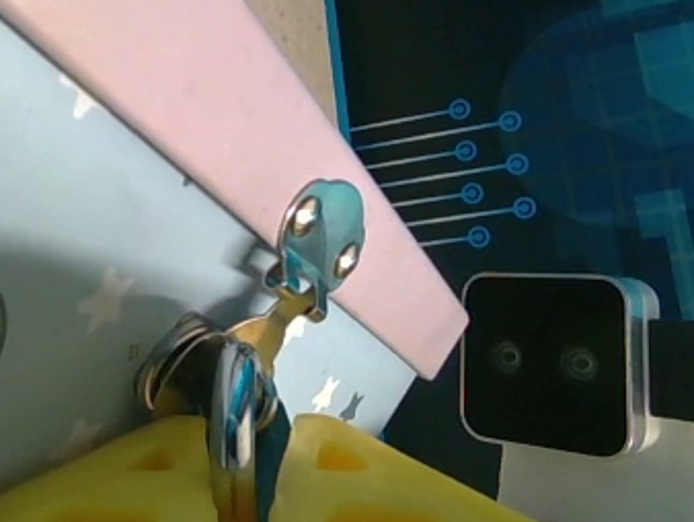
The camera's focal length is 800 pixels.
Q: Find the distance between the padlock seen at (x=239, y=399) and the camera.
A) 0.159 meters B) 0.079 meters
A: B
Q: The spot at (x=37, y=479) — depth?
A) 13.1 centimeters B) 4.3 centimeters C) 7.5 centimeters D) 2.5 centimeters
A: C
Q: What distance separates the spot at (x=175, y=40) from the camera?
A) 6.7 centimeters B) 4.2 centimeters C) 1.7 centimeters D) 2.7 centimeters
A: A
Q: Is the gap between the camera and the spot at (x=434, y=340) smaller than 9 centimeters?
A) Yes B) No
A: B
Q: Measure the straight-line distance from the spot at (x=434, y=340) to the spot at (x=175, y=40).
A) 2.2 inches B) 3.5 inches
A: B
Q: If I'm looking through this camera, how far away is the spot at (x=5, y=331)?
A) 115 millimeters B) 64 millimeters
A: B
